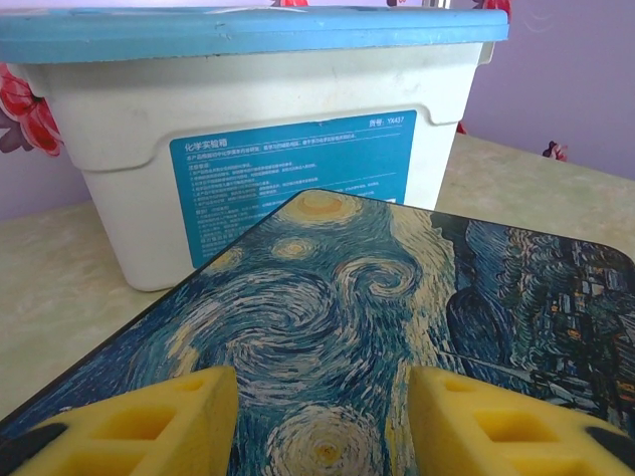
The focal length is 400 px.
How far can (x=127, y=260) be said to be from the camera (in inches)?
10.80

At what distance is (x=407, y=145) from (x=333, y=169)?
0.216 ft

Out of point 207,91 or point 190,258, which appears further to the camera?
point 190,258

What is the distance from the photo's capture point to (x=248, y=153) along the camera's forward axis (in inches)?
10.25

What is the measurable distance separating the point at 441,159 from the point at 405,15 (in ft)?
0.43

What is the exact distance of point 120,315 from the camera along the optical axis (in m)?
0.27

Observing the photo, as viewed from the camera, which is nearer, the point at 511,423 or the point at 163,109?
the point at 511,423

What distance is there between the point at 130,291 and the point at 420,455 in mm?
270

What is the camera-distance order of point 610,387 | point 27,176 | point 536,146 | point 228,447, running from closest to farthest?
point 228,447, point 610,387, point 27,176, point 536,146

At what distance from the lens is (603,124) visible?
1.789ft

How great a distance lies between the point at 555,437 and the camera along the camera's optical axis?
2.40 inches

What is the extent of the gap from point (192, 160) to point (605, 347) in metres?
0.23

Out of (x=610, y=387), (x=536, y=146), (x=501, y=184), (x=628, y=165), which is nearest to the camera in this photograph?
(x=610, y=387)

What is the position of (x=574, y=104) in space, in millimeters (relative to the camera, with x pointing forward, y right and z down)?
(566, 372, -193)

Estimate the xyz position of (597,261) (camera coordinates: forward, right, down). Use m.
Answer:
(0.179, 0.128, 0.011)

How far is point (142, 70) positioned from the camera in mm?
204

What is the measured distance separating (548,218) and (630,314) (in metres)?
0.28

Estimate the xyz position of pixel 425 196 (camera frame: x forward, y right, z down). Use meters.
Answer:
(0.354, 0.097, -0.037)

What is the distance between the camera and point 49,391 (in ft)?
0.39

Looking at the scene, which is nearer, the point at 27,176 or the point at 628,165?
the point at 27,176

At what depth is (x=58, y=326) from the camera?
0.868 feet

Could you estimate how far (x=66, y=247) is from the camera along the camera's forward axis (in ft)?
1.15

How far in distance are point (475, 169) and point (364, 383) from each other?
0.45 metres
